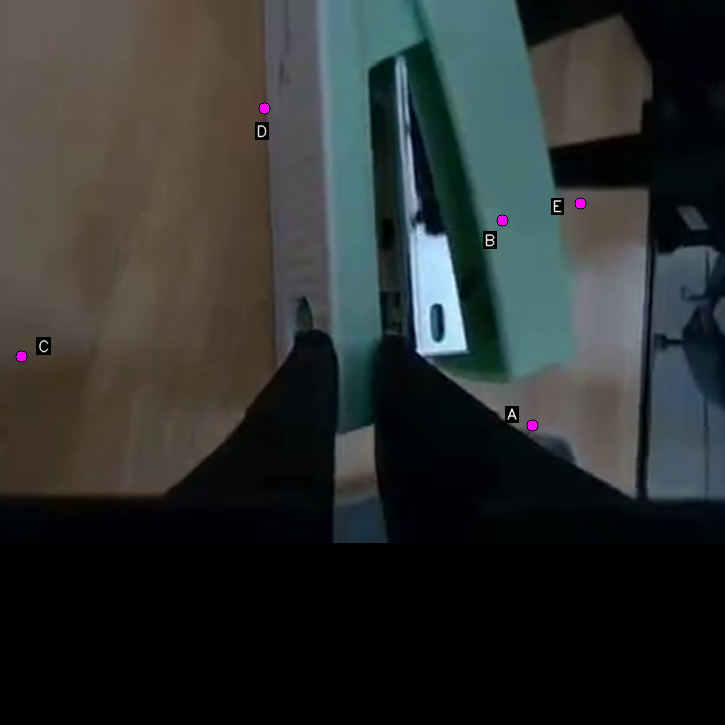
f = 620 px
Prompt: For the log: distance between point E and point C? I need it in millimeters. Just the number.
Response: 202

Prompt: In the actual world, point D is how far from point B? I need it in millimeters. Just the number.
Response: 50

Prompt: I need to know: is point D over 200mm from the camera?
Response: no

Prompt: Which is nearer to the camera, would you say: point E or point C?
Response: point C

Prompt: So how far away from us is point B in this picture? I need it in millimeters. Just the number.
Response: 122

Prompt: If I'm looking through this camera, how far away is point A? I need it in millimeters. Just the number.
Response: 197

